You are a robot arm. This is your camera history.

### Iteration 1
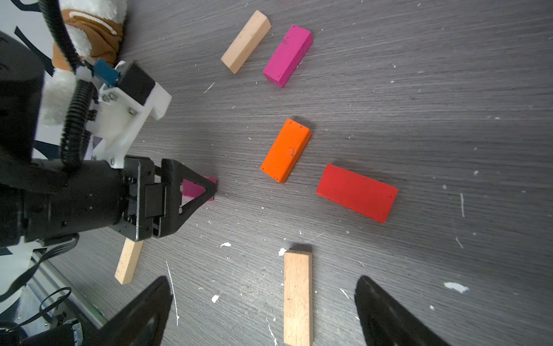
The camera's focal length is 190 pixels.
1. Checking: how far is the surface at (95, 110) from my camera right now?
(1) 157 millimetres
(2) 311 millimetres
1
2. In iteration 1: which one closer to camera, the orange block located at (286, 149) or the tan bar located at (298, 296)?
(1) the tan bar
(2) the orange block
1
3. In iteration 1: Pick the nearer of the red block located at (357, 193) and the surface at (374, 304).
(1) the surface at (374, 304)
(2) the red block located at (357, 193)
1

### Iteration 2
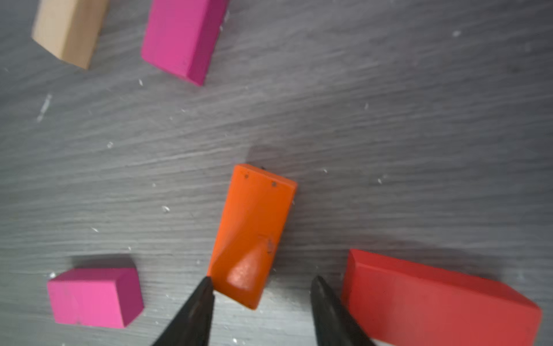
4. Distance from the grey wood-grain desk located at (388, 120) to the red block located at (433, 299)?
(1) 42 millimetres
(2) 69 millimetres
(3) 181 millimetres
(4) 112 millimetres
2
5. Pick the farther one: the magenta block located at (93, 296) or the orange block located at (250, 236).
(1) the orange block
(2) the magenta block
2
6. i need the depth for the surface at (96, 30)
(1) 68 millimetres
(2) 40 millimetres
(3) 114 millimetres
3

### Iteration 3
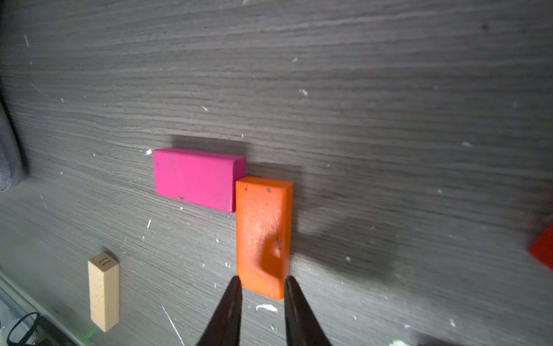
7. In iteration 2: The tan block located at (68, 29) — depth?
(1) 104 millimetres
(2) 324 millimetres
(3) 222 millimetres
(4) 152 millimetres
1
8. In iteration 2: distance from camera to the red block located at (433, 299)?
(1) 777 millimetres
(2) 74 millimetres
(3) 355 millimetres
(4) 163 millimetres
2
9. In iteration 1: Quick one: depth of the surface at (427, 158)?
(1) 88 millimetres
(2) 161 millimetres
2
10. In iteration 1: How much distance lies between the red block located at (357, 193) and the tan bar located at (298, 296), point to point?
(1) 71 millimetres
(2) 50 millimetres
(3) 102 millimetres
3
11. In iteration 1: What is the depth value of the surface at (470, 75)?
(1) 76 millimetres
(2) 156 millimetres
2
